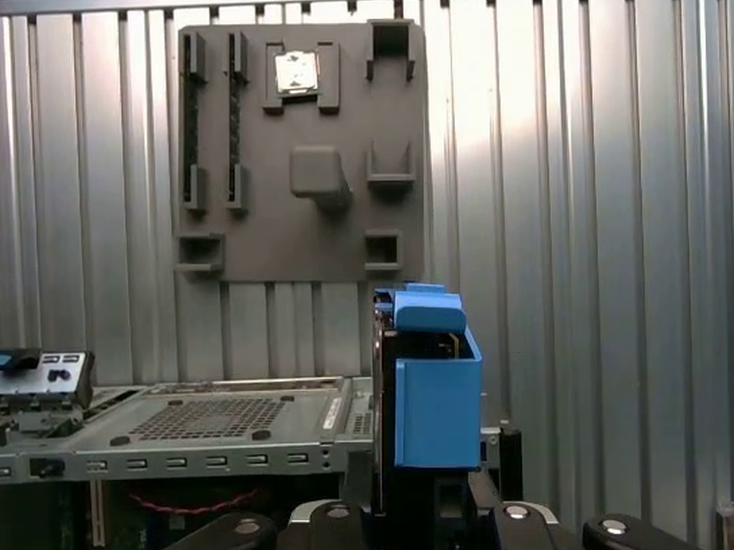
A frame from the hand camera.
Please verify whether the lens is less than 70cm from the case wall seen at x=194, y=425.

yes

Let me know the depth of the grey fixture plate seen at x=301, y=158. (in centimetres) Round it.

~31cm

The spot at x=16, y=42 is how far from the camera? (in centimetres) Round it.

~46cm

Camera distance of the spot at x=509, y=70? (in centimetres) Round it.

~45cm

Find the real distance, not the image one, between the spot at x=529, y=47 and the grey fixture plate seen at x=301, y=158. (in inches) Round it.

~10in

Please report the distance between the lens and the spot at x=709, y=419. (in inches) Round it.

~18in

